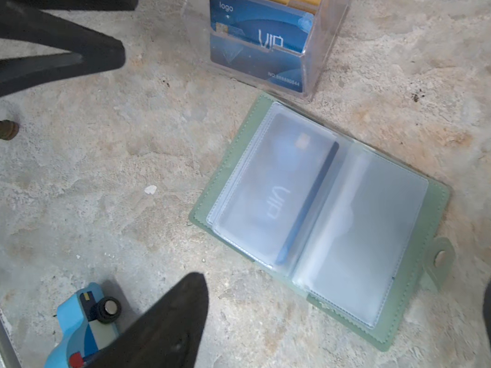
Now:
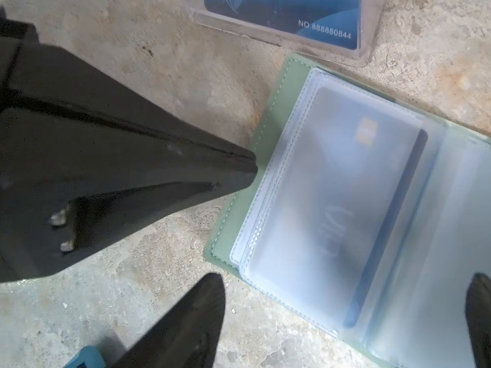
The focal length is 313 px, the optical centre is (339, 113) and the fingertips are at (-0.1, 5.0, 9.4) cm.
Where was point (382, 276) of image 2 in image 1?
[304, 232]
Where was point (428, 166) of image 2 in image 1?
[338, 165]
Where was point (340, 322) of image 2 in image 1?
[273, 260]
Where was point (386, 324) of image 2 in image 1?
[304, 263]
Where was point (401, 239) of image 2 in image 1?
[319, 209]
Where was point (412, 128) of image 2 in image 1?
[330, 140]
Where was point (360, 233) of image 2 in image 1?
[293, 204]
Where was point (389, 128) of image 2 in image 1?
[316, 140]
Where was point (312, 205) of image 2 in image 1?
[264, 185]
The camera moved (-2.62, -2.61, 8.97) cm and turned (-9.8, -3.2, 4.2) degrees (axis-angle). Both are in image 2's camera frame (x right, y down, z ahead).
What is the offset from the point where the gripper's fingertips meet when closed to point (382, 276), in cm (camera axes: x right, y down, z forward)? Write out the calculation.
In image 1: (304, 232)
Lens distortion: small
Corrected for the turn = (304, 232) rotated by (9.8, 3.2, -4.2) degrees = (329, 175)
Parallax in y = 175 - 276 = -101 px
Pixels from centre = 175 - 113 = 62 px
Depth = (focal length × move down - pixels from centre × move ahead) / parallax = (313 × (-2.61) - 62 × 8.97) / (-101) = (-816.93 - 556.14) / (-101) = -1373.07 / (-101) = 13.6 cm
Right of the camera ≈ 1.9 cm
Down from the camera ≈ 6.6 cm
From the fingertips = (right, down, depth) - fingertips = (1.9, 6.6, 13.6) - (-0.1, 5.0, 9.4) = (2.0, 1.6, 4.2) cm
Between the fingers? no
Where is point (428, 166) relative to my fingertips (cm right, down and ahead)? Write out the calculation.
In image 1: (338, 165)
Lens distortion: small
Corrected for the turn = (338, 165) rotated by (9.8, 3.2, -4.2) degrees = (357, 110)
Parallax in x = 357 - 428 = -71 px
Pixels from centre = 357 - 339 = 18 px
Depth = (focal length × move right - pixels from centre × move ahead) / parallax = (313 × (-2.62) - 18 × 8.97) / (-71) = (-820.06 - 161.46) / (-71) = -981.52 / (-71) = 13.8 cm
Right of the camera = (x - centre x) × depth / focal length = (428 - 339) × 13.8 / 313 = 3.9 cm
Down from the camera = (y - centre y) × depth / focal length = (166 - 113) × 13.8 / 313 = 2.3 cm
From the fingertips = (right, down, depth) - fingertips = (3.9, 2.3, 13.8) - (-0.1, 5.0, 9.4) = (4.0, -2.7, 4.4) cm
Between the fingers? no
